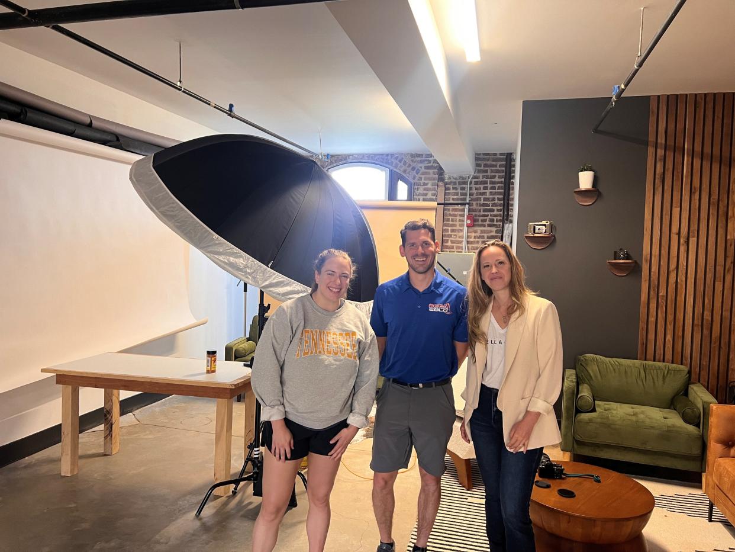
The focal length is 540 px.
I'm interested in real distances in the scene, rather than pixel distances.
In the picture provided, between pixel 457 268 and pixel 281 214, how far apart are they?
3.42m

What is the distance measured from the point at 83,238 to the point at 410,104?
2.91 metres

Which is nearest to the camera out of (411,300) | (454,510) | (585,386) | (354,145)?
(411,300)

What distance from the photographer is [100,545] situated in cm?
285

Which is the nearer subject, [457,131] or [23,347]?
[23,347]

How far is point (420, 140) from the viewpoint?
22.7 feet

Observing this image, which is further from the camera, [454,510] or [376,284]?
[454,510]

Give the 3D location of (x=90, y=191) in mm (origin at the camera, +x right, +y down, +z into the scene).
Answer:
(-2333, -716, 4516)

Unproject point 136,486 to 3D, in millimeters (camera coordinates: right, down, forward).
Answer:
(-1550, 1411, 3592)

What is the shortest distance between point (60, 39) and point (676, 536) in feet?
16.9

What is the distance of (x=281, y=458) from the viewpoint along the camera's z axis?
225cm

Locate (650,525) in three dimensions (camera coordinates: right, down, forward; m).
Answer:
(1.73, 1.52, 3.27)

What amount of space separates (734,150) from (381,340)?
3901mm

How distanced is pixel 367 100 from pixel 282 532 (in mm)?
3850

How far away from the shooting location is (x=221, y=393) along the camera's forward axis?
332 cm

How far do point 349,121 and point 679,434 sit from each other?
4.37 metres

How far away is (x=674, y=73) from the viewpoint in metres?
4.18

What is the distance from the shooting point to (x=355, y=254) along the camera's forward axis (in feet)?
9.27

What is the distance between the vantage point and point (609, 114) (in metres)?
4.83

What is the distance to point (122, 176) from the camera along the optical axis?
4.89m

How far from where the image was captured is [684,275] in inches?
185

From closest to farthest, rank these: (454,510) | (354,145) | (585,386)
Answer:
(454,510)
(585,386)
(354,145)

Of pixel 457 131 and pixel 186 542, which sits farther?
pixel 457 131
